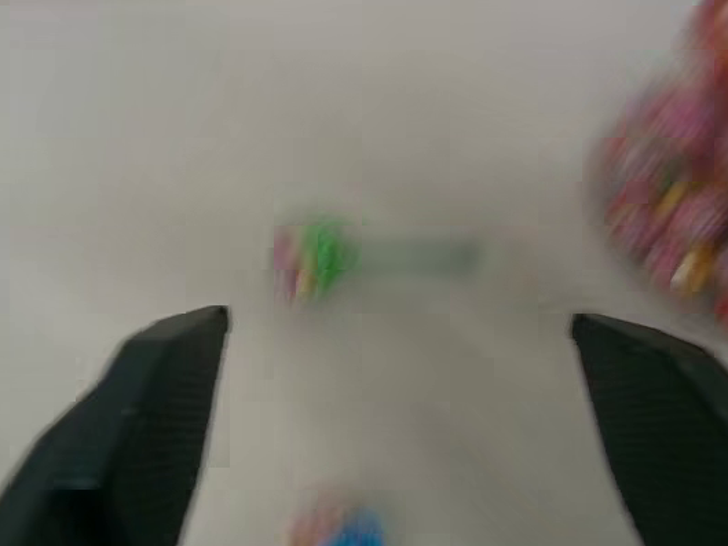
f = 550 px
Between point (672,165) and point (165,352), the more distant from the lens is point (672,165).
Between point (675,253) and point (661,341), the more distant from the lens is point (675,253).
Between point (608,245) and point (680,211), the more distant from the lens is point (608,245).
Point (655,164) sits 21.8cm from the camera.
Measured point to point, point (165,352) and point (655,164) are 21.2cm apart.
